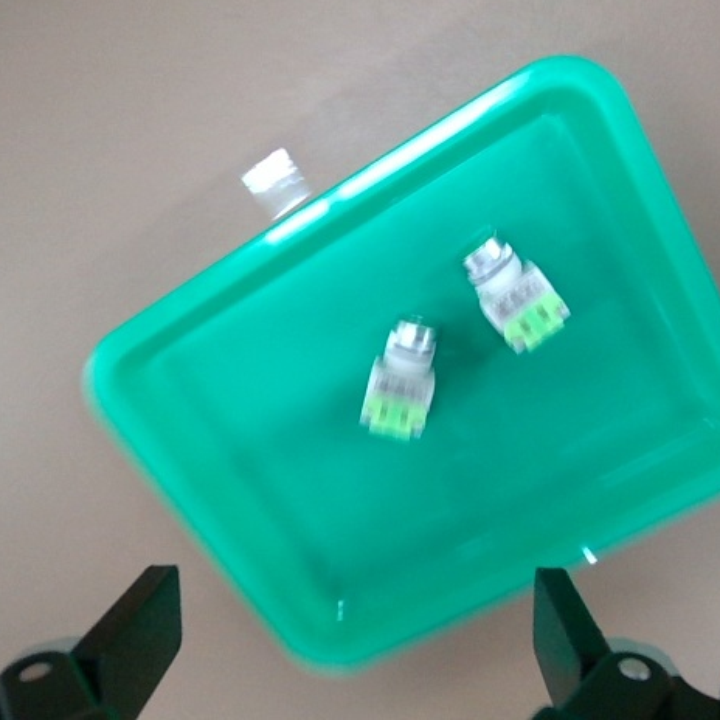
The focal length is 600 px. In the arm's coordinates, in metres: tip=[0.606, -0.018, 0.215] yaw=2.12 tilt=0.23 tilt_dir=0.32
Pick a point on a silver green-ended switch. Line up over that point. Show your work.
Silver green-ended switch: pixel (401, 382)
Where the gripper would land: (395, 364)
Gap right in the image ≈ 0.004 m
Gap up in the image ≈ -0.009 m
Image right, in the arm's axes = (cos(yaw), sin(yaw)) = (cos(2.12), sin(2.12)) = (-0.522, 0.853)
Image up, in the arm's axes = (-sin(yaw), cos(yaw)) = (-0.853, -0.522)
Move = gap right × image right + gap up × image up = 0.004 × (-0.522, 0.853) + (-0.009) × (-0.853, -0.522) = (0.006, 0.008) m
Goal = tip + move = (0.606, -0.018) + (0.006, 0.008) = (0.612, -0.010) m
Length of the move = √(0.006² + 0.008²) = 0.010 m
Lined up before the move (within 0.02 m)? 0.010 < 0.02, so yes
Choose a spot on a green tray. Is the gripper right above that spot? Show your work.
Green tray: pixel (363, 540)
Where the gripper would land: (395, 364)
Gap right in the image ≈ -0.025 m
Gap up in the image ≈ -0.129 m
Image right, in the arm's axes = (cos(yaw), sin(yaw)) = (cos(2.12), sin(2.12)) = (-0.522, 0.853)
Image up, in the arm's axes = (-sin(yaw), cos(yaw)) = (-0.853, -0.522)
Move = gap right × image right + gap up × image up = -0.025 × (-0.522, 0.853) + (-0.129) × (-0.853, -0.522) = (0.123, 0.046) m
Goal = tip + move = (0.606, -0.018) + (0.123, 0.046) = (0.729, 0.028) m
Length of the move = √(0.123² + 0.046²) = 0.131 m
Lined up (within 0.02 m)? 0.131 ≥ 0.02, so no
